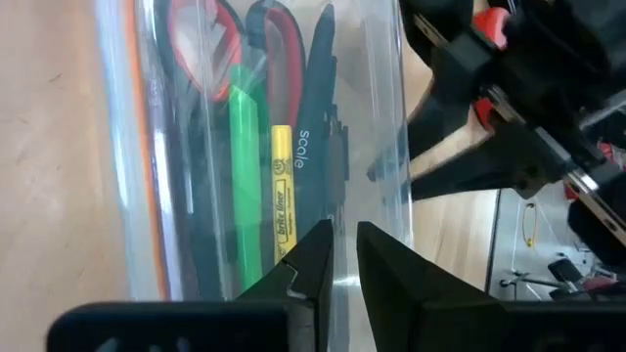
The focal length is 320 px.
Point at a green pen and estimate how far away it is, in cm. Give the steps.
Pixel: (245, 109)
Opposite edges: (232, 177), (260, 176)
Apparent span = sqrt((260 - 232)**2 + (177 - 176)**2) = 28 px
Real span ~ 1.3 cm
Depth = focal length * real span / apparent span = 320 * 1.3 / 28 = 14.9 cm
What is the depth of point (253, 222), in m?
0.15
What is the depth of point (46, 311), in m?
0.10
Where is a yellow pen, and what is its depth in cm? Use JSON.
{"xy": [286, 239], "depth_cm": 15.7}
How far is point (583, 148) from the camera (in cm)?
13.6
